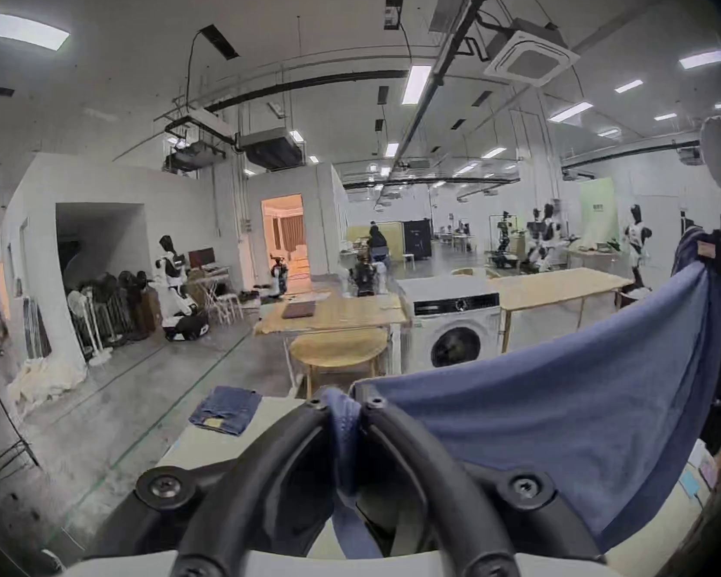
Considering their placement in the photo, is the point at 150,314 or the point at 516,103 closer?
the point at 150,314

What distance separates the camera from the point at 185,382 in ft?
6.504

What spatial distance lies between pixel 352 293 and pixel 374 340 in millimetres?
1065

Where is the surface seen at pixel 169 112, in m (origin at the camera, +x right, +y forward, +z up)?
(-3.353, 2.716, 3.137)

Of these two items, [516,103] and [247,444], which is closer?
[247,444]

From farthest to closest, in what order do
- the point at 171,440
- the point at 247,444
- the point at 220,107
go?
the point at 220,107, the point at 171,440, the point at 247,444

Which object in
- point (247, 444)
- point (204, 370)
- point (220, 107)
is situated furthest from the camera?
point (220, 107)

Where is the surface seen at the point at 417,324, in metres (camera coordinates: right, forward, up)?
(0.336, 1.424, -0.212)

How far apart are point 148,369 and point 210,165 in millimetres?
4964

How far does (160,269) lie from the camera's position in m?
2.635

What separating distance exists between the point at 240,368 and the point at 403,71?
4493 mm

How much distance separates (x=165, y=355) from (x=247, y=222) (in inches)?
166.12

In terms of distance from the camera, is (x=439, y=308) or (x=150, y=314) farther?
(x=150, y=314)

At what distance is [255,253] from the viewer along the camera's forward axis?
609.9 cm

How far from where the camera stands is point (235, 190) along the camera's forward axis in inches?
203.53

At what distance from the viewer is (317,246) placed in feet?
20.300

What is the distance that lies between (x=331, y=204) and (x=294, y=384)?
5057 millimetres

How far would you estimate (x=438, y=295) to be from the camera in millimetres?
1464

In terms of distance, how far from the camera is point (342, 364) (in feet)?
5.135

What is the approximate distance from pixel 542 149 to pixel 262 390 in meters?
7.765

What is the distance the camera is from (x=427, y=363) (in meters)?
1.503

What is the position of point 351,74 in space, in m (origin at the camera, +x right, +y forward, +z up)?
(-0.062, 2.732, 3.156)

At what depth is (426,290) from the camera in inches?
62.46
